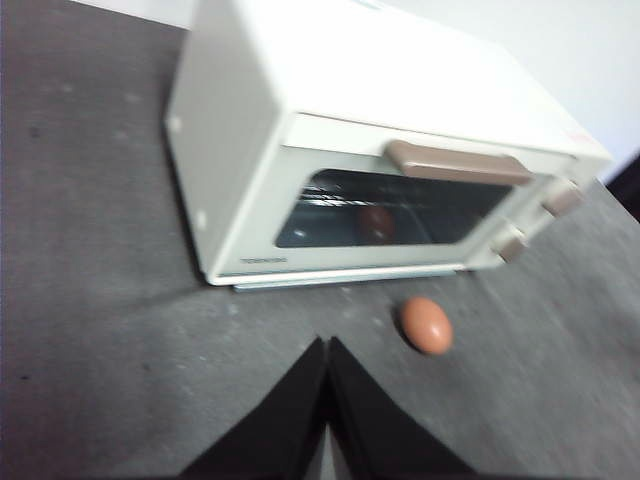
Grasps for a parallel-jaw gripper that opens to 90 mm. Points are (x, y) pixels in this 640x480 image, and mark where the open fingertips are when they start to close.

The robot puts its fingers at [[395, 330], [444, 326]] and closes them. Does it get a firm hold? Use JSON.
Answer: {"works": true}

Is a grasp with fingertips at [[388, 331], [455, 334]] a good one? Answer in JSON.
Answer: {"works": true}

